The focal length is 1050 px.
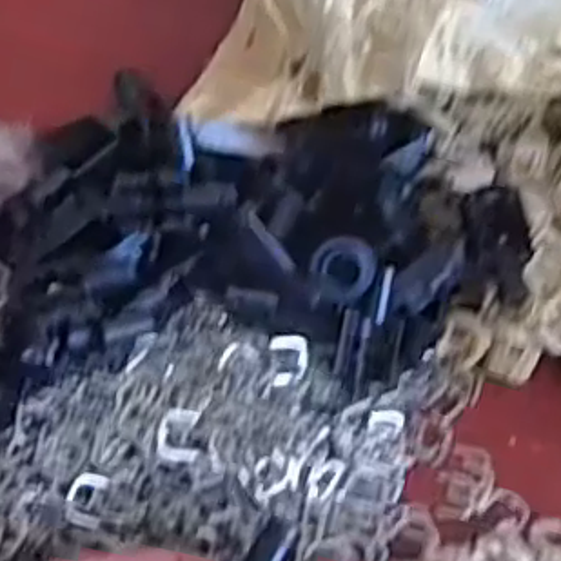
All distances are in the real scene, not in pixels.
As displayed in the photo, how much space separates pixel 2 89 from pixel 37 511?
0.260 meters

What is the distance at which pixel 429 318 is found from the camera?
464 mm

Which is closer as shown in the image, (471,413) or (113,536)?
(113,536)

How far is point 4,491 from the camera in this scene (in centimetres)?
40.7

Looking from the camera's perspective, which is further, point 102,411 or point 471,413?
point 471,413

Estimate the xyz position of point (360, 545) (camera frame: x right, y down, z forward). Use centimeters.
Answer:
(3.4, 11.2, 44.1)

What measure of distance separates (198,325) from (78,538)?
108 millimetres

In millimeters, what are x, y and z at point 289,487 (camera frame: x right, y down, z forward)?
(4, 87, 440)

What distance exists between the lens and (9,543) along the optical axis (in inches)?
15.75

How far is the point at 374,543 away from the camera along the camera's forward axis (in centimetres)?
44.3

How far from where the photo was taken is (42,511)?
406 mm

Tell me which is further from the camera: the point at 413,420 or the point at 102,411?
the point at 413,420

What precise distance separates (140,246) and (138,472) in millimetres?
102

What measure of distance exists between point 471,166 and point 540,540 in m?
0.169

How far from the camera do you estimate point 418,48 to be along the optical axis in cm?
40.4

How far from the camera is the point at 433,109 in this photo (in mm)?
481

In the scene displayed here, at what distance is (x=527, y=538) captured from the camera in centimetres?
44.2

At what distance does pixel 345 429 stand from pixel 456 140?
0.145 meters

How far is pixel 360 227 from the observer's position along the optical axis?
18.47 inches

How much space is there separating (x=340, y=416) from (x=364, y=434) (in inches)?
0.52

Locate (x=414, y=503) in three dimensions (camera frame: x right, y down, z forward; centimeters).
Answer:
(5.8, 9.7, 45.2)
